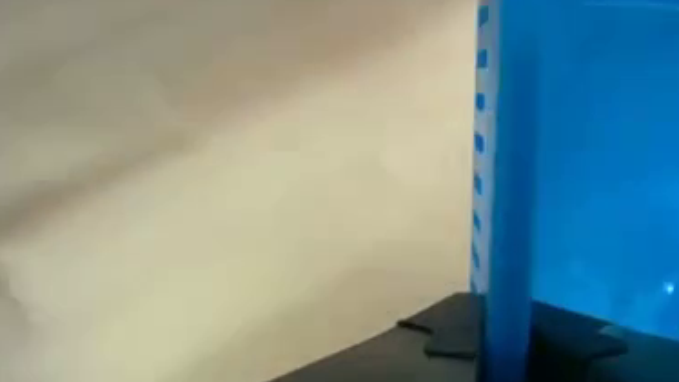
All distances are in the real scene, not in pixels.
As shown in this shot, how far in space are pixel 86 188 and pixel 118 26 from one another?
0.264 feet

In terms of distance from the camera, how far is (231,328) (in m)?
0.302

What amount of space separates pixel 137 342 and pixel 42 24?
15.8 cm

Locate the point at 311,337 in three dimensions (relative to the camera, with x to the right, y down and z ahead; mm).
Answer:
(-14, 76, 306)

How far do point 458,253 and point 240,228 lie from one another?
11.7 cm

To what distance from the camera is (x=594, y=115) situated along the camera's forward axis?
0.593 feet

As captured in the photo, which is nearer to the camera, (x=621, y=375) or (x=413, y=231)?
(x=621, y=375)

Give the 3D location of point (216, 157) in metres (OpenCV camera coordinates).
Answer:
(-0.060, -0.016, 0.308)

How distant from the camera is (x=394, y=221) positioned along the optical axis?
0.317 m

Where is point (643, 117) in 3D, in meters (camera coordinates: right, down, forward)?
(0.099, -0.024, 0.182)

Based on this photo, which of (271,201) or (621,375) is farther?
(271,201)

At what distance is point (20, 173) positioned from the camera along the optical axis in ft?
0.969

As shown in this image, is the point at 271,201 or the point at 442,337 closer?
the point at 442,337

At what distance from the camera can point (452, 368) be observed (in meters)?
0.063

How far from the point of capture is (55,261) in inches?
11.58

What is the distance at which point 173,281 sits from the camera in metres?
0.300

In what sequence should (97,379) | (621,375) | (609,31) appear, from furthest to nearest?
(97,379), (609,31), (621,375)

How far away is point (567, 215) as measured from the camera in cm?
18.2

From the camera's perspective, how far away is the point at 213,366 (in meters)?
0.299

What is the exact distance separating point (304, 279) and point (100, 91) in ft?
0.439

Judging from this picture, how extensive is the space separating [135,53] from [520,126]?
27.0 cm

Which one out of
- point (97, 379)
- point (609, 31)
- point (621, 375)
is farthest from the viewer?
point (97, 379)

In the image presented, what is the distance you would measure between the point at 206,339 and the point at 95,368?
0.051 metres
